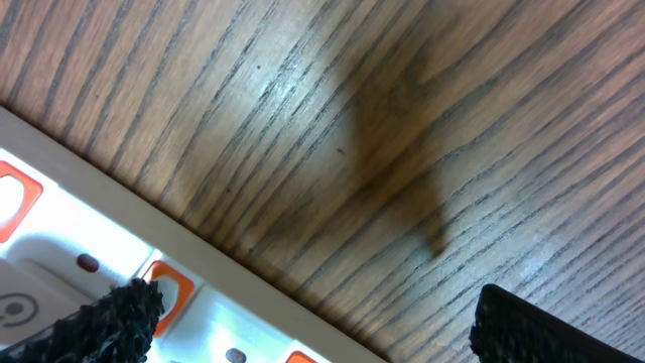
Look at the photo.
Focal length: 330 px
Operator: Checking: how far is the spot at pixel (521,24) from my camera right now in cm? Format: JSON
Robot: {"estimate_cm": 8.8}
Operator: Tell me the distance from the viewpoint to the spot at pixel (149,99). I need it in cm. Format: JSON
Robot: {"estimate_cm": 10.5}
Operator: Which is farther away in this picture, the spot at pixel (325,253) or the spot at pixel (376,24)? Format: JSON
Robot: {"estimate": "spot at pixel (325,253)"}
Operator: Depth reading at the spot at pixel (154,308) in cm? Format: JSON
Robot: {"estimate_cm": 9.5}
